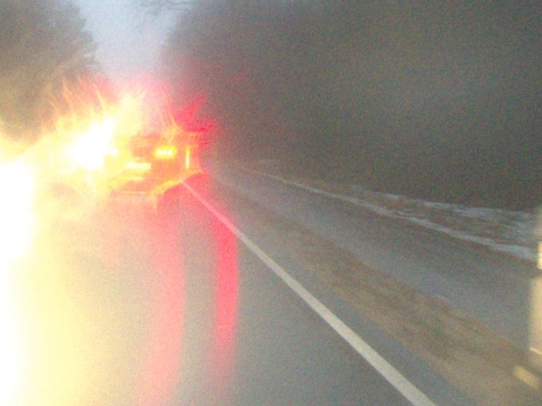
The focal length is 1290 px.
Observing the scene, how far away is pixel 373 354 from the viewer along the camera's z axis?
937 cm

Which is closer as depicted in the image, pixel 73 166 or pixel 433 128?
pixel 73 166

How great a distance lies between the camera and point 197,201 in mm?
25833

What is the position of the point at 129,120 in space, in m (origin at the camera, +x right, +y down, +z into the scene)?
(-2.85, -1.58, 25.74)

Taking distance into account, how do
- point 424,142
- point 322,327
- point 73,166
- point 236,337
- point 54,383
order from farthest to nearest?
1. point 424,142
2. point 73,166
3. point 322,327
4. point 236,337
5. point 54,383

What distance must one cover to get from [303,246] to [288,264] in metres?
3.46

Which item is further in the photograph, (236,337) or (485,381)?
(236,337)

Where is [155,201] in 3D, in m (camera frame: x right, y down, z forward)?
(-2.35, -0.03, 25.91)

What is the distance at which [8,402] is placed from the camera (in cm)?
735

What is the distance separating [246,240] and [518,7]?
137 ft

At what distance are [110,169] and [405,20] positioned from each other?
2195 centimetres

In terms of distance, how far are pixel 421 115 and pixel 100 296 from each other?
21.2 m

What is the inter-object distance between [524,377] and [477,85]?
3763 cm

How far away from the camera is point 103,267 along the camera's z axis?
25.6 meters

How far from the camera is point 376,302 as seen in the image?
1233 cm

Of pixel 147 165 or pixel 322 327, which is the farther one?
pixel 147 165

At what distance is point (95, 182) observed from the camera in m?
25.8

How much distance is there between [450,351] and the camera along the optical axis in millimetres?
9747

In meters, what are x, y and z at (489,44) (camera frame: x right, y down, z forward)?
(7.63, -5.28, 45.58)

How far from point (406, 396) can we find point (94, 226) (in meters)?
18.2

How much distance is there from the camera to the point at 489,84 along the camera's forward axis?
4571cm

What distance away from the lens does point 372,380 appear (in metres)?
8.55

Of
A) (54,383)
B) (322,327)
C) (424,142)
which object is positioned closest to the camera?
(54,383)
